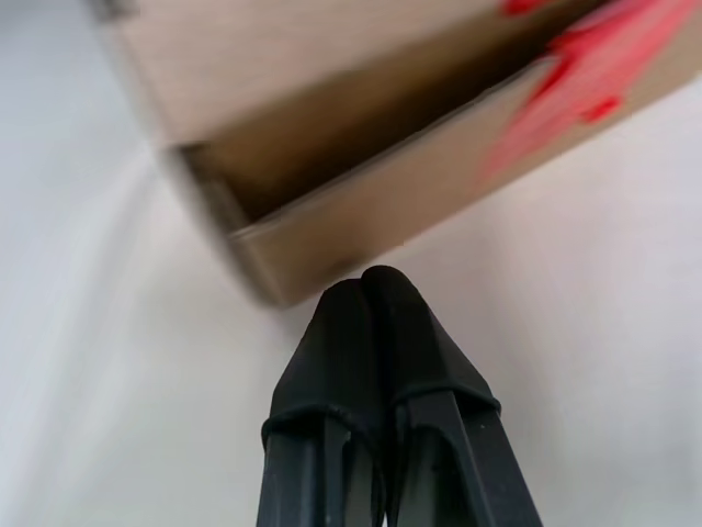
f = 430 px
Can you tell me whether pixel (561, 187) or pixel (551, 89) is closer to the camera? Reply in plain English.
In the depth comparison of pixel (561, 187) and pixel (551, 89), the closer one is pixel (551, 89).

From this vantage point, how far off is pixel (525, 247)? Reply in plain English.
From where the picture was taken, pixel (525, 247) is about 10.6 cm away.

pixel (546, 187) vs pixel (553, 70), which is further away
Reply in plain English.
Between pixel (553, 70) and pixel (546, 187), the one that lies farther from the camera is pixel (546, 187).

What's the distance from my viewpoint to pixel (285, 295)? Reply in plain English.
The camera sees pixel (285, 295) at a depth of 9.2 cm.

